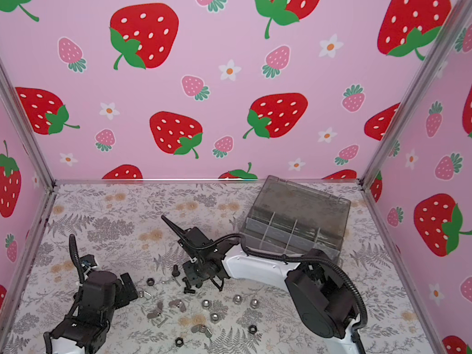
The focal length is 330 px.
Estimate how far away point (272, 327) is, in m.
0.894
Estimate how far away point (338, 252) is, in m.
0.985
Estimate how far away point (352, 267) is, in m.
1.011
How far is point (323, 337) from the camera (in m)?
0.564
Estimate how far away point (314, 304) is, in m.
0.542
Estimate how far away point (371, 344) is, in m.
0.865
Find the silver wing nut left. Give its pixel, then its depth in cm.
(155, 312), 90.6 cm
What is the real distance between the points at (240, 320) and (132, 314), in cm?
29.5
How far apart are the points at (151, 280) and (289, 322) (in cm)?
40.2
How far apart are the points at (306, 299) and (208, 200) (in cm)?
68.1
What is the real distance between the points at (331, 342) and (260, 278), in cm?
16.1
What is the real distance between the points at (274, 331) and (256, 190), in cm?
52.1
